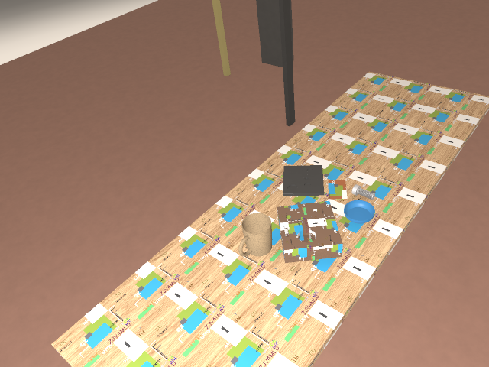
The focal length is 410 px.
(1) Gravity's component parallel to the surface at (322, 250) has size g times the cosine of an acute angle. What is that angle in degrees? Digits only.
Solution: 0
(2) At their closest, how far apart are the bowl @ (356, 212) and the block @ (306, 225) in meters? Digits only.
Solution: 0.037
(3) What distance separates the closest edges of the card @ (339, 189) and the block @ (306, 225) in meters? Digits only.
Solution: 0.062
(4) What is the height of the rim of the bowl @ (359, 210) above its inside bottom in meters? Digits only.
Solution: 0.019
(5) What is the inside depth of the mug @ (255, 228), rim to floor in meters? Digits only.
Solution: 0.088
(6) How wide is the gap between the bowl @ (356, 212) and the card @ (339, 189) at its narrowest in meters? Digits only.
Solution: 0.039
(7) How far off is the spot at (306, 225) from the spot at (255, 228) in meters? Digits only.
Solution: 0.138
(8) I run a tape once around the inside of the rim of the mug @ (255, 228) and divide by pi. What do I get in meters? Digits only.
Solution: 0.074
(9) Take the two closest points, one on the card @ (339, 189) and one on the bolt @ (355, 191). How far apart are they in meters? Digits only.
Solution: 0.016
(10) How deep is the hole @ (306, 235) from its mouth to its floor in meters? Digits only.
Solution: 0.021
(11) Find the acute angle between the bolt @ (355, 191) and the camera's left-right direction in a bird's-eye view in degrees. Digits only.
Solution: 41
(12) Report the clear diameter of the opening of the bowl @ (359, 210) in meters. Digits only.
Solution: 0.081
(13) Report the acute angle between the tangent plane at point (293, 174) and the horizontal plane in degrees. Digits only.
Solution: 0
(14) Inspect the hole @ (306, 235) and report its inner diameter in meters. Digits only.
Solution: 0.047
